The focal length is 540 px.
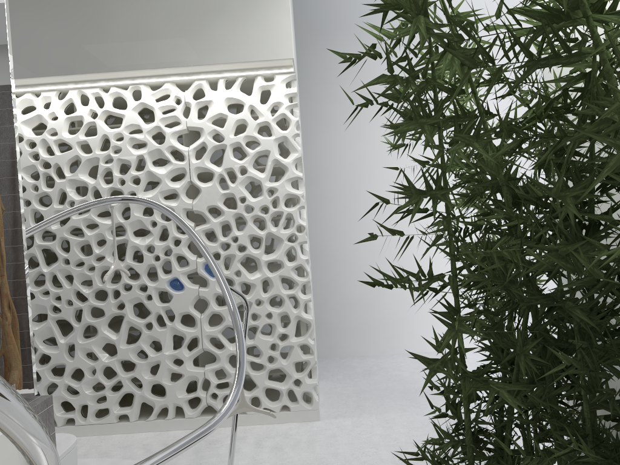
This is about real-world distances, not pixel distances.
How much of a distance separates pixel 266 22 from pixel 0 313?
299 cm

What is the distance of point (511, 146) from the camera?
1.78 metres

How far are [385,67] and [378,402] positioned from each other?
4238mm

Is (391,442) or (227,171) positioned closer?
(391,442)

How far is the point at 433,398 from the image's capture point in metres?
5.17

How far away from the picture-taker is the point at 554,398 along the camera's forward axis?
7.04 feet

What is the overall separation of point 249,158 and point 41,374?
269 centimetres

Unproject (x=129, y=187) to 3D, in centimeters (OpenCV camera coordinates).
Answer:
(-161, -40, 479)

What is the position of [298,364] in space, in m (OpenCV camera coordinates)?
(-0.11, 1.29, 5.25)

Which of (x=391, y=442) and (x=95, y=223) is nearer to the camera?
(x=391, y=442)

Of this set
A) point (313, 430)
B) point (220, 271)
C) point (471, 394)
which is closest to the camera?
point (471, 394)

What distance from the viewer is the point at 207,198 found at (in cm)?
479

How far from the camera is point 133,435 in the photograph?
4756 mm

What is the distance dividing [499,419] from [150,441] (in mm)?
3331

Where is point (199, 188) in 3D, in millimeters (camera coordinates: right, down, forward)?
(-991, -394, 4817)

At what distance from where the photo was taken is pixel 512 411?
211cm

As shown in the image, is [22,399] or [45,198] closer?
[22,399]

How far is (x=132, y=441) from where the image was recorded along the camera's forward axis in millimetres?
4614

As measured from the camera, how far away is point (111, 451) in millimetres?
4423

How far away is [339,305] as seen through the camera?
7.05 meters

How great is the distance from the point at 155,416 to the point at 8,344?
100 inches

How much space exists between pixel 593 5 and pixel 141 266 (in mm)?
4098

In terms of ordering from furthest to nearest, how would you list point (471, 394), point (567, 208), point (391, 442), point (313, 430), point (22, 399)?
point (313, 430) > point (391, 442) > point (471, 394) > point (567, 208) > point (22, 399)
